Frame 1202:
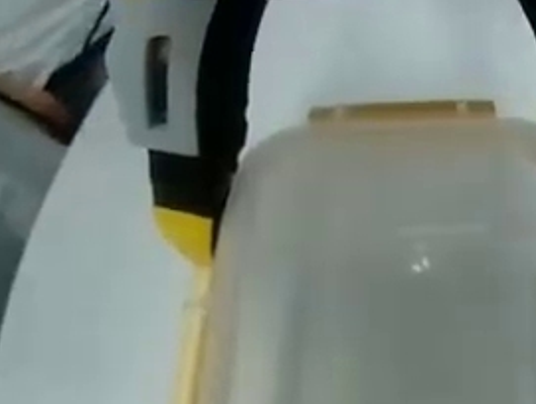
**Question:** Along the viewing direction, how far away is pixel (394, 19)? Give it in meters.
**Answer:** Approx. 0.306 metres

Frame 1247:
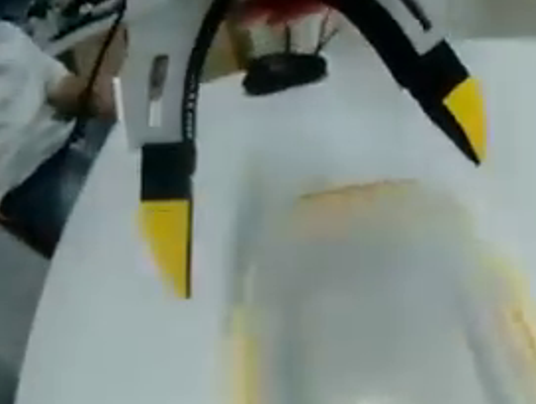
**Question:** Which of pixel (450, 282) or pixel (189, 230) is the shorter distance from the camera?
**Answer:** Pixel (189, 230)

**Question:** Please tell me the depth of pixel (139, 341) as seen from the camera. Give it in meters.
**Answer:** Approx. 0.270 metres

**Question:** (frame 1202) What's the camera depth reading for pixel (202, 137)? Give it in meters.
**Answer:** Approx. 0.105 metres

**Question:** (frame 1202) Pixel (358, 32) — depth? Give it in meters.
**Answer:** Approx. 0.304 metres

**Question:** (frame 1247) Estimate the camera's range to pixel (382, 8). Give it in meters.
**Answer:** Approx. 0.161 metres

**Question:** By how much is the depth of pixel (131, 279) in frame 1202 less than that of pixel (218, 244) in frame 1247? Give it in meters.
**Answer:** 0.085 metres

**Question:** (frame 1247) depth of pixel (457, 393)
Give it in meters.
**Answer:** Approx. 0.181 metres

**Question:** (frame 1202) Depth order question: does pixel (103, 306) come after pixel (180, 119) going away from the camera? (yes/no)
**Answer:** Yes

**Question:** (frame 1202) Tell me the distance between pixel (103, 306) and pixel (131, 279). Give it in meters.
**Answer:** Approx. 0.023 metres

